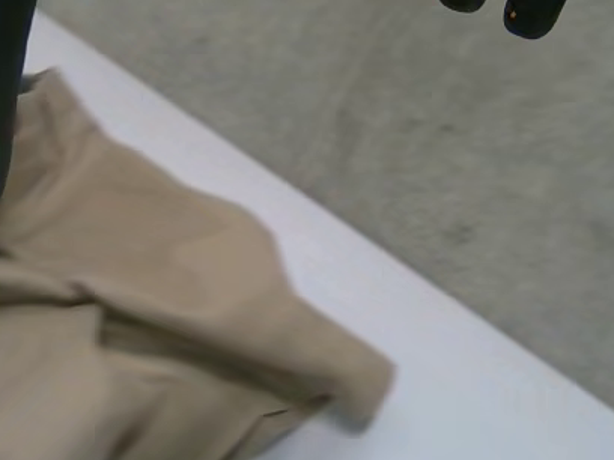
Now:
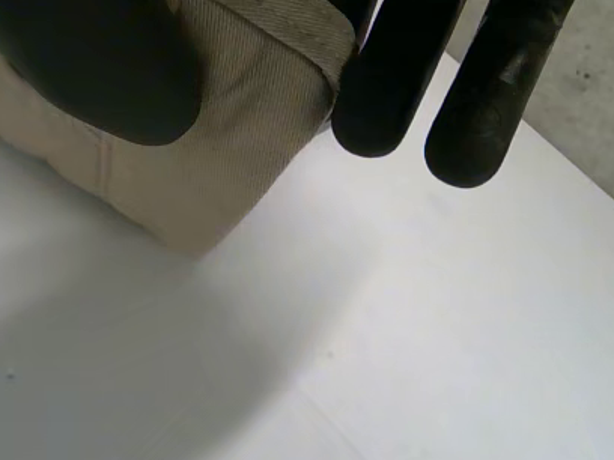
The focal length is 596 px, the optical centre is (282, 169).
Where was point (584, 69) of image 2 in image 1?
[461, 224]
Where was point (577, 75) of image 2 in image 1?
[455, 230]
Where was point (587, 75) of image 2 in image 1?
[464, 229]
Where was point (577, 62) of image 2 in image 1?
[453, 218]
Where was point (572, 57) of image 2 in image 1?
[448, 214]
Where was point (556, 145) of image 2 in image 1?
[451, 294]
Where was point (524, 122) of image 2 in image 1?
[419, 277]
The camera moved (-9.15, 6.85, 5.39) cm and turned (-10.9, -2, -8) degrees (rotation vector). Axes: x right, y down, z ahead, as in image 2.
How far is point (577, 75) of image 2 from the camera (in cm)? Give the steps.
In image 1: (455, 230)
Lens distortion: small
With the camera's turn undone = (455, 230) rotated by (10.9, 2, 8) degrees = (474, 142)
Parallax in x = 474 - 577 = -103 px
Pixels from centre = 474 - 282 = 192 px
Depth = (focal length * move right - pixels from centre * move ahead) / parallax = (596 * (-9.15) - 192 * 5.39) / (-103) = (-5453.4 - 1034.88) / (-103) = -6488.28 / (-103) = 63.0 cm
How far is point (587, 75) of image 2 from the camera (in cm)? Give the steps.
In image 1: (464, 229)
Lens distortion: small
With the camera's turn undone = (464, 229) rotated by (10.9, 2, 8) degrees = (484, 142)
Parallax in x = 484 - 587 = -103 px
Pixels from centre = 484 - 282 = 202 px
Depth = (focal length * move right - pixels from centre * move ahead) / parallax = (596 * (-9.15) - 202 * 5.39) / (-103) = (-5453.4 - 1088.78) / (-103) = -6542.18 / (-103) = 63.5 cm
